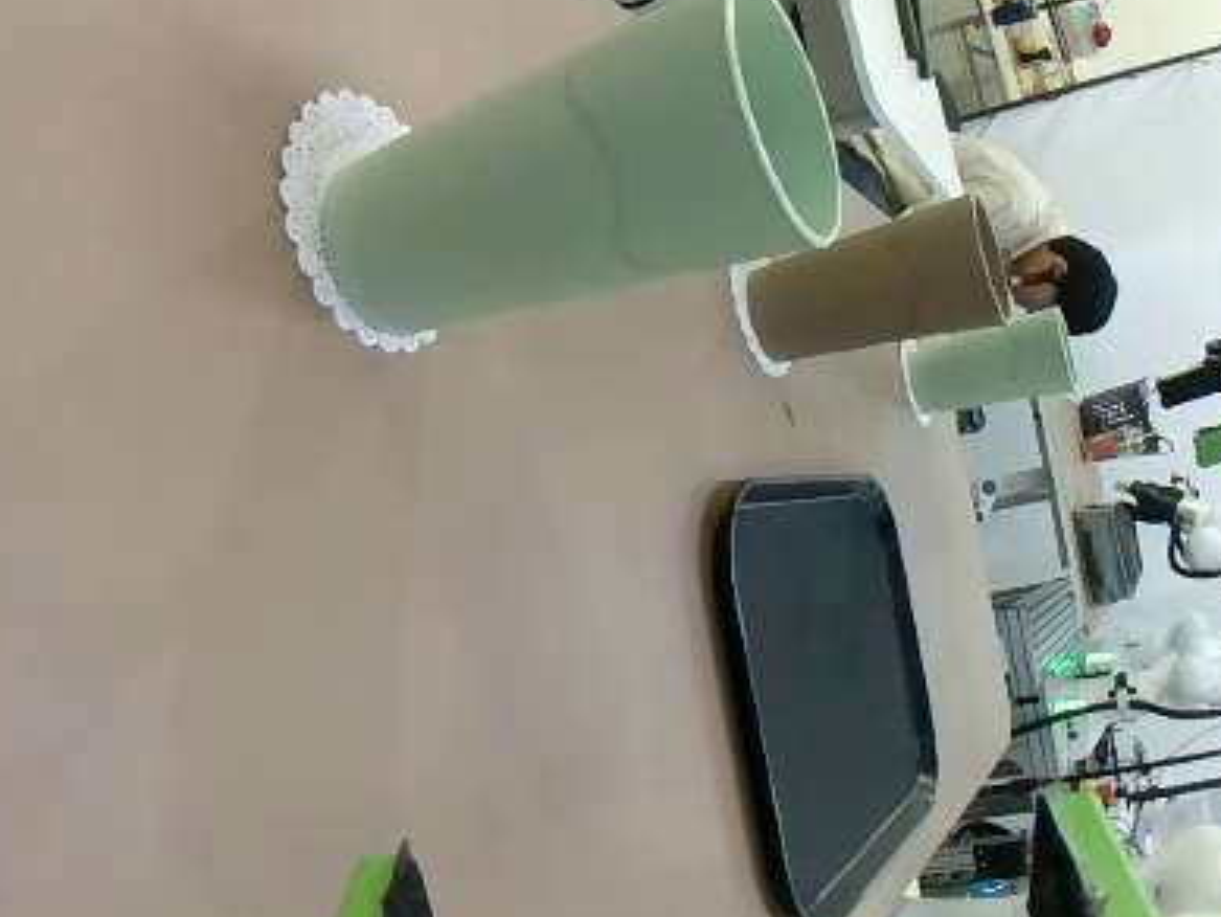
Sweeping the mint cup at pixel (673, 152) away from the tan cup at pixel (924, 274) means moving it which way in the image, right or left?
left
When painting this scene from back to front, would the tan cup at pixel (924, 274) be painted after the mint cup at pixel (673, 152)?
no
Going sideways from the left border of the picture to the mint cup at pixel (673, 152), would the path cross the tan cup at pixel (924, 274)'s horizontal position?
no
